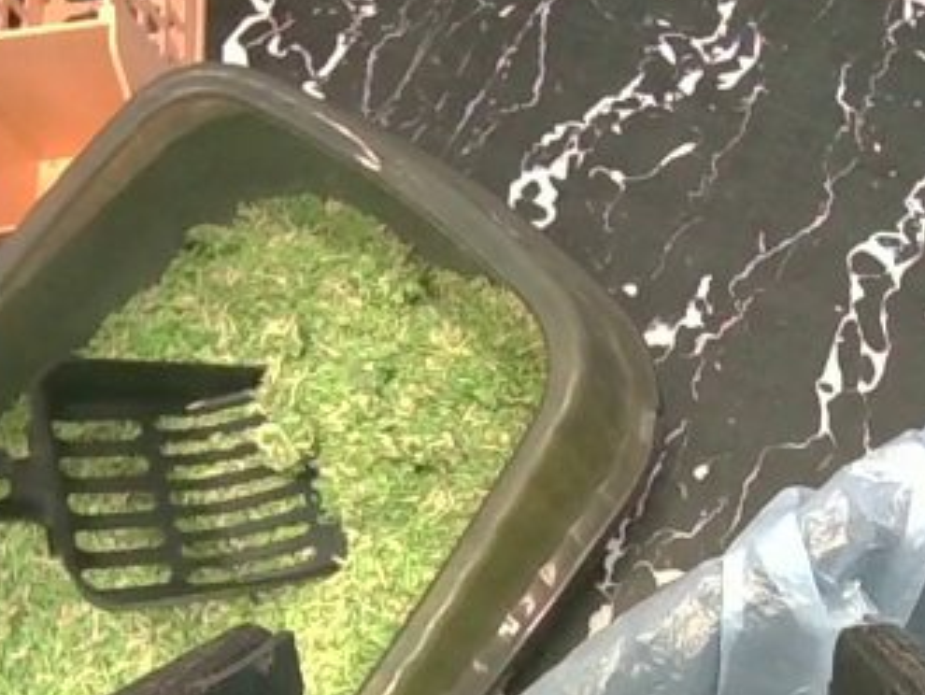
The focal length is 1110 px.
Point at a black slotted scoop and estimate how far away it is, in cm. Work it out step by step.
Pixel: (166, 505)
Endpoints: (160, 362), (191, 596)
Size in the image = √((191 - 160)² + (596 - 362)²) = 236 px
Actual size ≈ 9.7 cm
Depth = focal length · actual size / size in the image = 1110 · 9.7 / 236 = 45.6 cm
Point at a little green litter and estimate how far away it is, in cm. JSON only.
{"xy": [402, 360], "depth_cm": 47.1}
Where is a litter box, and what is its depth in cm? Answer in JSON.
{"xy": [214, 135], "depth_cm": 44.0}
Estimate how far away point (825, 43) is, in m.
0.52
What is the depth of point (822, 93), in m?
0.52
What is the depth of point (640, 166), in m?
0.51
